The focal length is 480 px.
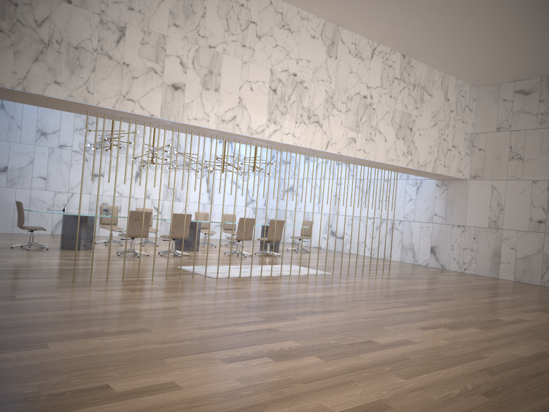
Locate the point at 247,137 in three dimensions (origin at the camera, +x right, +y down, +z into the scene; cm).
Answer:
(-47, -121, 839)

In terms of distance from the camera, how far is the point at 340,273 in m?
10.2

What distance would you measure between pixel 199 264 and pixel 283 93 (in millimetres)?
3918

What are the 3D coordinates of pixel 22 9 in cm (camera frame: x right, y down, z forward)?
(-314, -245, 593)

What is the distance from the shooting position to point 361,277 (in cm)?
1006

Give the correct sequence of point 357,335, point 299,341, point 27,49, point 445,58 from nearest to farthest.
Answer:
1. point 299,341
2. point 357,335
3. point 27,49
4. point 445,58

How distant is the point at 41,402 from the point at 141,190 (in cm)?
1295

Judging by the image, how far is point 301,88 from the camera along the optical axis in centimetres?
888

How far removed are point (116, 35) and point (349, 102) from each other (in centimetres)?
485

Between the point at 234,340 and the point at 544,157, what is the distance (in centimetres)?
995

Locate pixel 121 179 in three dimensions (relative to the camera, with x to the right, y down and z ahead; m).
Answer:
(-4.81, -0.82, 14.98)

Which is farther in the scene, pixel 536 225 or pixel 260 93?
pixel 536 225

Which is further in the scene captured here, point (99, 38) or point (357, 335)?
point (99, 38)

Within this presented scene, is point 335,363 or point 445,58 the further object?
point 445,58

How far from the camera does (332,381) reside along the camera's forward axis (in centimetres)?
367

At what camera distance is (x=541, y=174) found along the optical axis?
11.4 m

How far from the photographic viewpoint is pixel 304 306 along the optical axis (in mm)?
6465

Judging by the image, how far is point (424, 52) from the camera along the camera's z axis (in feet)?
34.5

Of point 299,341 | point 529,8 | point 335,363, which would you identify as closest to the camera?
point 335,363

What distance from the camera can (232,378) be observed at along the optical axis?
3565mm

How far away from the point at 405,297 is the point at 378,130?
13.1 ft

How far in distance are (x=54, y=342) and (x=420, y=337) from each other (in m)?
3.73

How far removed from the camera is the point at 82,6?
637cm
